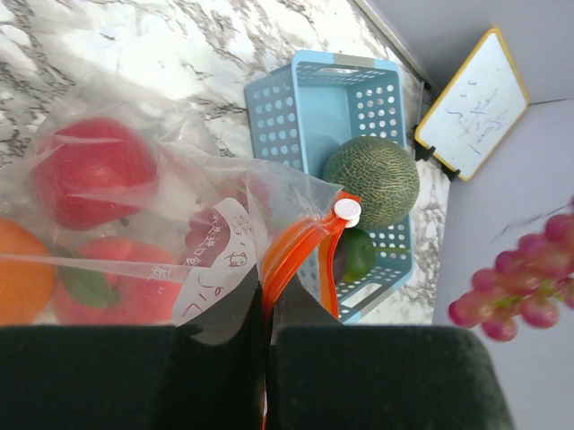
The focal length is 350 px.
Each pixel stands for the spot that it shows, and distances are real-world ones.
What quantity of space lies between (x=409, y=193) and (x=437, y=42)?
379mm

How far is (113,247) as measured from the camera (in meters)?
0.254

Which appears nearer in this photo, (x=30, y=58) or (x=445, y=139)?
(x=30, y=58)

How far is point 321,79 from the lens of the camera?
0.423m

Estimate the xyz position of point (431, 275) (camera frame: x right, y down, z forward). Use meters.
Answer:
(0.312, 0.123, 0.773)

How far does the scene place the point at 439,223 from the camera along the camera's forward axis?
0.788m

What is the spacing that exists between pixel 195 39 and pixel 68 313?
0.266m

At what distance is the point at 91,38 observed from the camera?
27.5cm

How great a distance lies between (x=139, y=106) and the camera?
0.998 ft

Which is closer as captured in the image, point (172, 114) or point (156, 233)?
point (156, 233)

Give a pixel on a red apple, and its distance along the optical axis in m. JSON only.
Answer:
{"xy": [95, 170], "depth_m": 0.236}

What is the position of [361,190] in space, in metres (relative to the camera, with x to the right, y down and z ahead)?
(0.082, -0.034, 0.404)

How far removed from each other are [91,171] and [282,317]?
209 millimetres

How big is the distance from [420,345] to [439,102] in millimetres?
660

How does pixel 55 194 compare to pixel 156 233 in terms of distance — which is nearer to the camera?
pixel 55 194

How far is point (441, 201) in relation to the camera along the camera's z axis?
0.790 m

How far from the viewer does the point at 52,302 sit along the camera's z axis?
23.7cm

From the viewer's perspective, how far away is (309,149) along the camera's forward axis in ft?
1.515
